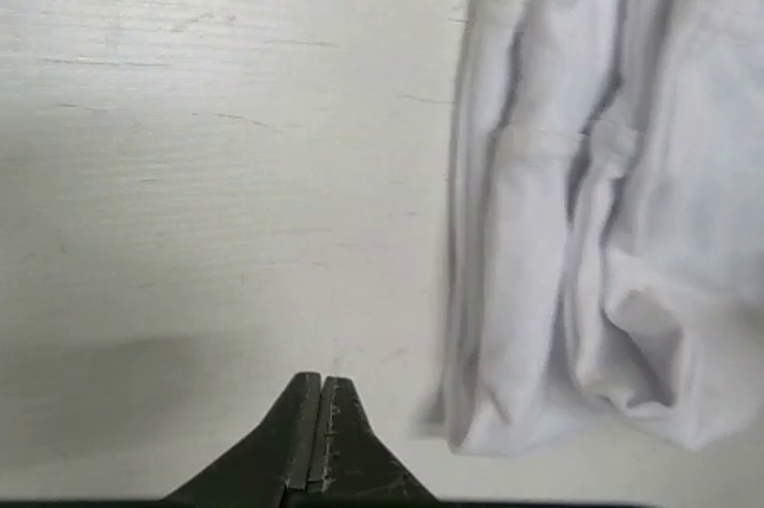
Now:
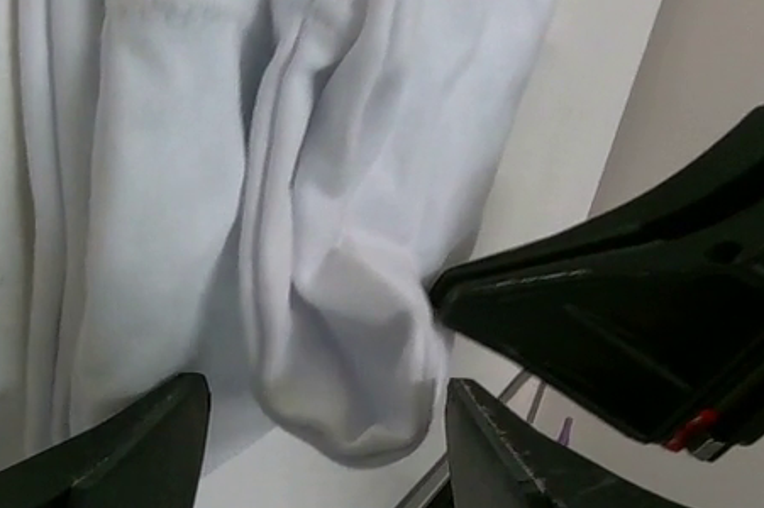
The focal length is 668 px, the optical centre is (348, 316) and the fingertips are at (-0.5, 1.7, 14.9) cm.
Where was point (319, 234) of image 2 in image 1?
[622, 279]
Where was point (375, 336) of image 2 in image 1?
[661, 346]
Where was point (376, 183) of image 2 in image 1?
[672, 248]
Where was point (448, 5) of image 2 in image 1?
[727, 126]
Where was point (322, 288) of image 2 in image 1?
[622, 313]
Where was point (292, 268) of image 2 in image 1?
[595, 301]
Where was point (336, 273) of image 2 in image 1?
[633, 304]
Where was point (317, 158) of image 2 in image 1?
[620, 231]
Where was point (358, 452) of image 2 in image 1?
[639, 417]
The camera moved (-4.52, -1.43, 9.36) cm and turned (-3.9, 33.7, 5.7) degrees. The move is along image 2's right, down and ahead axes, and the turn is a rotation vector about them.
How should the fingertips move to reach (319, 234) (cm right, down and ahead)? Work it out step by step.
Same point in image 1: (622, 279)
Lens distortion: small
Without the rotation = (622, 279) rotated by (3.9, -33.7, -5.7) degrees = (207, 229)
Disparity in x = 207 − 319 = -112 px
Pixels from centre = 207 − 348 = -141 px
Depth = (focal length × move right − pixels from centre × move ahead) ÷ disparity = (668 × (-4.52) − (-141) × 9.36) ÷ (-112) = (-3019.36 − (-1319.76)) ÷ (-112) = -1699.6 ÷ (-112) = 15.2 cm
Right of the camera = (x − centre x) × depth ÷ focal length = (319 − 348) × 15.2 ÷ 668 = -0.7 cm
Down from the camera = (y − centre y) × depth ÷ focal length = (234 − 316) × 15.2 ÷ 668 = -1.9 cm
Offset = (right, down, depth) − fingertips = (-0.7, -1.9, 15.2) − (-0.5, 1.7, 14.9) = (-0.2, -3.6, 0.3) cm
Between the fingers? no
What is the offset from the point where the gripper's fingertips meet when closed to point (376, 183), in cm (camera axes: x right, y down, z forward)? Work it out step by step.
Same point in image 1: (672, 248)
Lens distortion: small
Without the rotation = (672, 248) rotated by (3.9, -33.7, -5.7) degrees = (248, 198)
Disparity in x = 248 − 376 = -128 px
Pixels from centre = 248 − 348 = -100 px
Depth = (focal length × move right − pixels from centre × move ahead) ÷ disparity = (668 × (-4.52) − (-100) × 9.36) ÷ (-128) = (-3019.36 − (-936)) ÷ (-128) = -2083.36 ÷ (-128) = 16.3 cm
Right of the camera = (x − centre x) × depth ÷ focal length = (376 − 348) × 16.3 ÷ 668 = 0.7 cm
Down from the camera = (y − centre y) × depth ÷ focal length = (183 − 316) × 16.3 ÷ 668 = -3.2 cm
Offset = (right, down, depth) − fingertips = (0.7, -3.2, 16.3) − (-0.5, 1.7, 14.9) = (1.2, -4.9, 1.4) cm
Between the fingers? no
